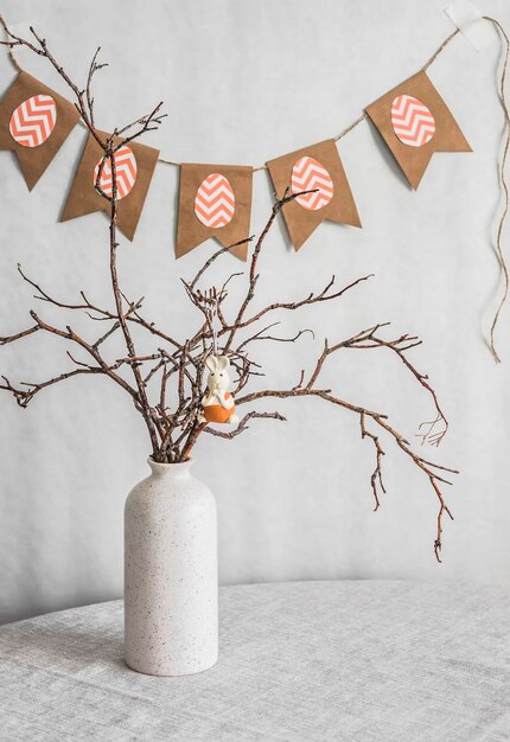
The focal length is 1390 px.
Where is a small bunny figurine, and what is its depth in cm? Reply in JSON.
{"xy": [218, 392], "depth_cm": 127.0}
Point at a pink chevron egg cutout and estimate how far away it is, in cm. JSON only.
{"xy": [215, 202], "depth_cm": 159.1}
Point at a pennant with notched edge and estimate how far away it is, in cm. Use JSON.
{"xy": [416, 126], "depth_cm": 162.3}
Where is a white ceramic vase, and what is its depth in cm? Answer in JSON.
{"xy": [170, 573], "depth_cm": 131.5}
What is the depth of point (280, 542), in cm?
167.2
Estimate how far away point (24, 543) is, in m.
1.610
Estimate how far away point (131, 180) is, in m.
1.569
